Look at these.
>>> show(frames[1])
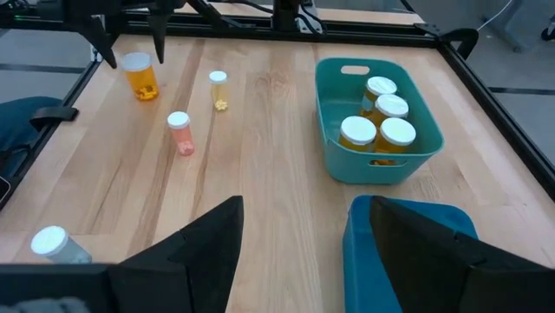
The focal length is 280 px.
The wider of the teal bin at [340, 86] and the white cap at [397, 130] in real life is the teal bin.
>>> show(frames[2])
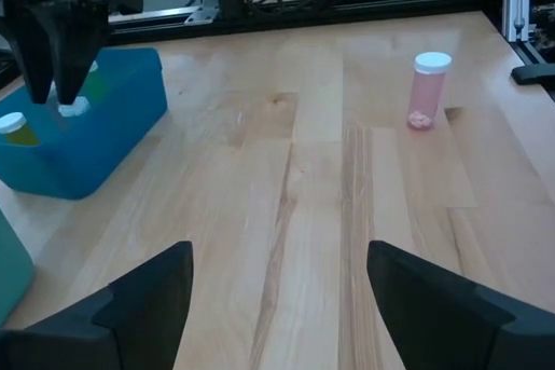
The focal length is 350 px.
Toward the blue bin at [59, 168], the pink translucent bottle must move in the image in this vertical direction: down.
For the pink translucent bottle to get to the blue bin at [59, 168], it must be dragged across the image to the left.
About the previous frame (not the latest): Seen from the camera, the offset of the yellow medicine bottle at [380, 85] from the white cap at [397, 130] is 0.0 inches left, 2.9 inches up and 2.4 inches forward.
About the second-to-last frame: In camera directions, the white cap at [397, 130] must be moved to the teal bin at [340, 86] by 1.9 inches left, 3.4 inches up and 4.7 inches forward.
